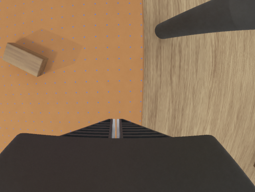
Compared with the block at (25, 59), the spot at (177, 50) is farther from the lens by 720 millimeters.
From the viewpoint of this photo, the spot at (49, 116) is 204 millimeters away.
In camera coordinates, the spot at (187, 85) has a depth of 948 millimeters.
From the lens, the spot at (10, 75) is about 182 millimeters away.
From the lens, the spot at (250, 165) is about 1269 millimeters away.
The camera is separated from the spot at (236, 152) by 1174 millimeters.
